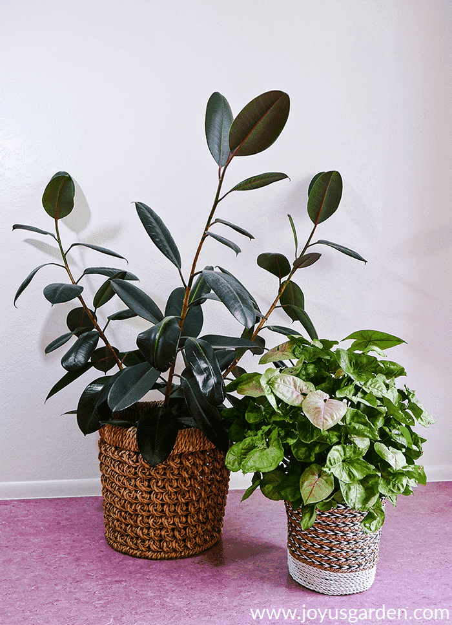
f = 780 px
> Looking at this photo, what's the depth of the dark green glossy leaf @ (218,127)? Round it.
2.0 meters from the camera.
> how far is the woven rope basket @ (162,494) from the rubber plant stem @ (192,277) in real life
Round it.
Best guess: 0.6 meters.
> distance the white woven basket base @ (330,578) and the dark green glossy leaf @ (218,127)
Round it.
Looks like 1.2 meters.
> Distance, the basket rim @ (130,435) to the point at (81,15)? Round it.
Just about 1.3 meters.
> Length of the straight line joining the point at (441,106) and the point at (17,286)? Round it.
I'd say 1.5 meters.
> Work out how far the white woven basket base is from the camera's viewpoint. Round it.
The depth is 1.9 meters.
> how far away is the woven rope basket @ (162,494) from the camera in this shot
Round it.
Close to 2.0 meters.
